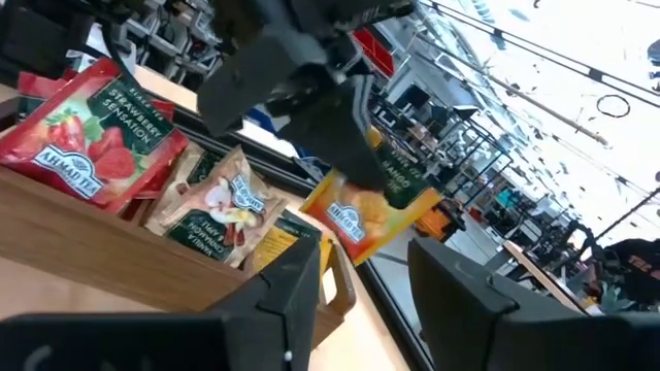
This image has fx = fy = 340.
- Please compute the straight-line distance between point (485,95) and the held sachet @ (376,206). Tell me briefly.
- ~5.27 meters
- the depth at point (300,109)? Tell me briefly.
- The camera is 0.19 meters from point (300,109).
- Work out how far point (418,62) is from point (629,137). Tell me briefly.
- I get 2.74 meters.
- Of point (418,62) and the held sachet @ (376,206), which has the smaller depth? Tell me briefly.
- Closer: the held sachet @ (376,206)
- does point (408,69) sit closer to the lens than point (629,137) does
Yes or no?
- no
- If you measured straight from point (408,69) to point (23,341) with a ruler, what would you get? Tell me briefly.
- Somewhere around 5.42 meters.
- Find the distance between point (23,341) and the camera. Tell me briefly.
- Looks like 0.04 meters.
